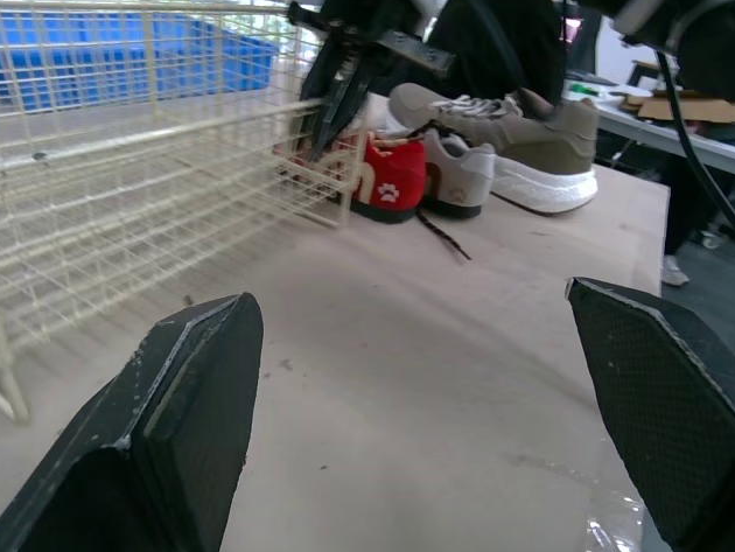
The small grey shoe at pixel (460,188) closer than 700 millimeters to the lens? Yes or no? yes
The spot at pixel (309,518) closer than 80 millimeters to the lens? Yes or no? no
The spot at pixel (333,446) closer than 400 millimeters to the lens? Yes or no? yes
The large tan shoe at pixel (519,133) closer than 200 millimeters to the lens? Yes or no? no
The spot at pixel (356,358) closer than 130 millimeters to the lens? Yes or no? no
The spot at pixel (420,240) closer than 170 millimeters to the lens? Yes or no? no
